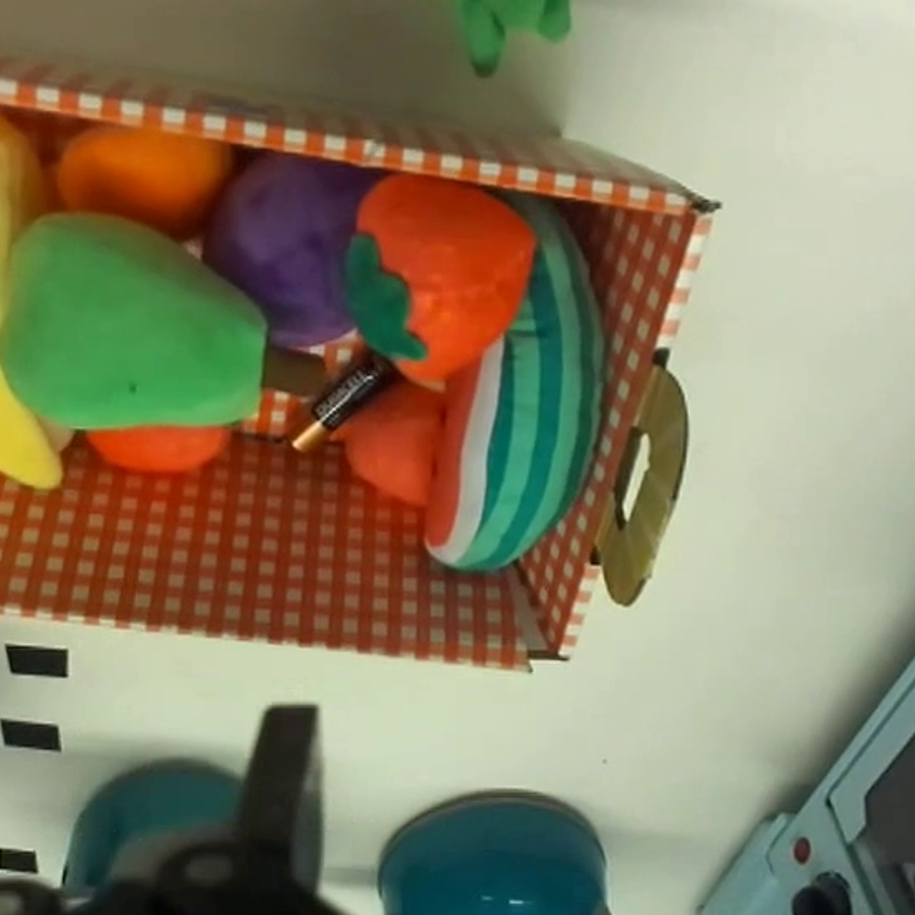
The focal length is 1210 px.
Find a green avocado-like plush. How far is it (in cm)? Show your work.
Location: (134, 331)
Edge pixels: (8, 314), (263, 339)
Apparent span = √((263 - 8)² + (339 - 314)²) = 256 px
Physical span ≈ 7.3 cm
Distance from the camera = focal length × physical span / apparent span = 1210 × 7.3 / 256 = 34.5 cm
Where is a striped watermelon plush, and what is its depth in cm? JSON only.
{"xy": [525, 397], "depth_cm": 37.0}
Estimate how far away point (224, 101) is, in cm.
36.8
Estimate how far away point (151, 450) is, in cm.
44.3
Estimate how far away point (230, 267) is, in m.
0.375
